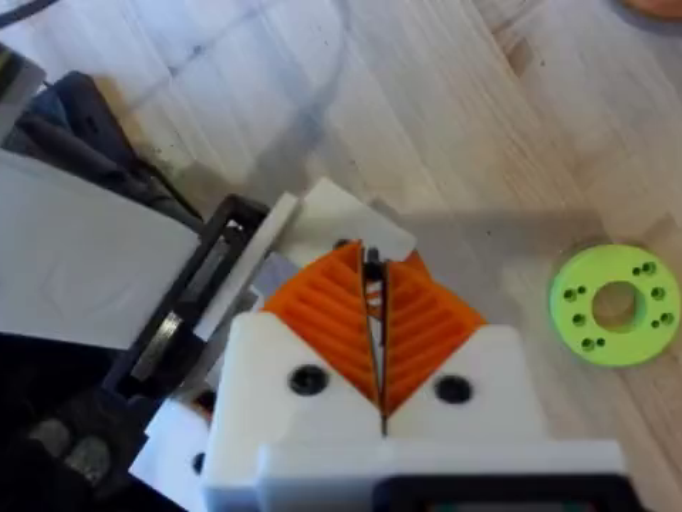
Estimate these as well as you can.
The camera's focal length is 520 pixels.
> Any idea how wide the lime-green disc at [615, 305] is? A rough figure will do. Say it as you would aloud.
Ninety millimetres
